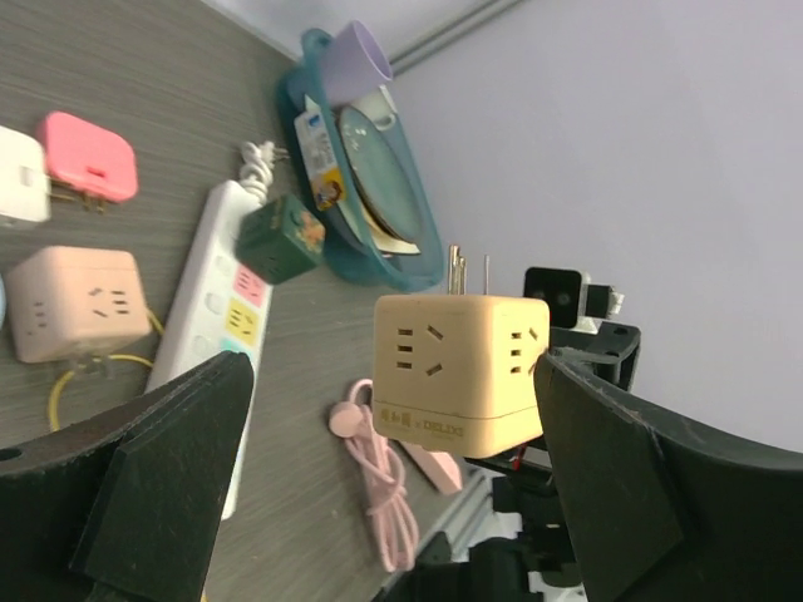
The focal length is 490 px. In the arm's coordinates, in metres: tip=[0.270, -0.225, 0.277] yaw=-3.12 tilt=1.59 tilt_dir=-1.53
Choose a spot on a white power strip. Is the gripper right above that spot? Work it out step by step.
White power strip: pixel (221, 304)
Where the gripper would land: left of the image
Offset right in the image: about 0.077 m
Offset up in the image: about 0.185 m
Image right, in the arm's axes = (cos(yaw), sin(yaw)) = (cos(-3.12), sin(-3.12)) = (-1.000, -0.022)
Image up, in the arm's axes = (-sin(yaw), cos(yaw)) = (0.022, -1.000)
Move = offset right * image right + offset up * image up = 0.077 * (-1.000, -0.022) + 0.185 * (0.022, -1.000) = (-0.073, -0.187) m
New position = tip + move = (0.270, -0.225) + (-0.073, -0.187) = (0.197, -0.412) m
Length of the move = sqrt((-0.073)^2 + (-0.187)^2) = 0.201 m
Lined up (within 0.02 m)? 0.201 >= 0.02, so no
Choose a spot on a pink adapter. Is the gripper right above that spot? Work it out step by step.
Pink adapter: pixel (90, 159)
Where the gripper would land: left of the image
Offset right in the image: about -0.054 m (as if seen from straight overhead; perspective puts the point's pixel right of the landing spot)
Offset up in the image: about 0.238 m
Image right, in the arm's axes = (cos(yaw), sin(yaw)) = (cos(-3.12), sin(-3.12)) = (-1.000, -0.022)
Image up, in the arm's axes = (-sin(yaw), cos(yaw)) = (0.022, -1.000)
Move = offset right * image right + offset up * image up = -0.054 * (-1.000, -0.022) + 0.238 * (0.022, -1.000) = (0.059, -0.237) m
New position = tip + move = (0.270, -0.225) + (0.059, -0.237) = (0.329, -0.462) m
Length of the move = sqrt(0.059^2 + (-0.237)^2) = 0.244 m
Lined up (within 0.02 m)? 0.244 >= 0.02, so no
